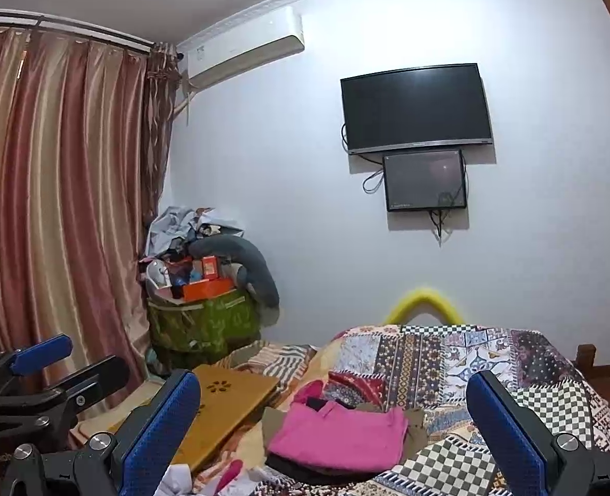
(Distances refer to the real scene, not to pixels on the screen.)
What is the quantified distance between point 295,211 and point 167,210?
2.977 ft

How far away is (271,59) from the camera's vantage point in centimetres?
180.3

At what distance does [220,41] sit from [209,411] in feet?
6.927

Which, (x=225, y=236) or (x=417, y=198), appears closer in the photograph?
(x=417, y=198)

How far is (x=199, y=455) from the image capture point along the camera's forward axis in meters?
0.582

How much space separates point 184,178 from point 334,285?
4.312 feet

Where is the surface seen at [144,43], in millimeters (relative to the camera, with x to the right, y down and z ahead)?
(-1214, -1556, 1815)

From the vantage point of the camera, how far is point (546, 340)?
65.7 cm

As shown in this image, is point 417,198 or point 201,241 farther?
point 201,241

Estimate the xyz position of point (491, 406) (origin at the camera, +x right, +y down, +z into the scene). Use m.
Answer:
(0.059, 0.049, 0.081)

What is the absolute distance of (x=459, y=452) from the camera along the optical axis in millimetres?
397

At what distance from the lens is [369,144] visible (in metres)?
1.542

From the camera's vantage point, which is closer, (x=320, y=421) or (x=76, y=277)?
(x=320, y=421)

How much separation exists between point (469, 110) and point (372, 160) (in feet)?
1.888

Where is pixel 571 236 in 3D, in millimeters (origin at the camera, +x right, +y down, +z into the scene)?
(1324, -104, 1197)

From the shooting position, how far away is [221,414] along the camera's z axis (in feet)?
2.449

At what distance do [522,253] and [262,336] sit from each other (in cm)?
162.6

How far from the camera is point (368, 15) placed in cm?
149.8

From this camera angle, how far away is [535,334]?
0.705 meters

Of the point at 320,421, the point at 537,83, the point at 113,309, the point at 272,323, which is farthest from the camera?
the point at 272,323

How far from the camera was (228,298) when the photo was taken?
5.676 ft

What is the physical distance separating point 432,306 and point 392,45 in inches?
57.00

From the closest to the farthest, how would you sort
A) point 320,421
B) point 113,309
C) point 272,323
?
point 320,421
point 113,309
point 272,323
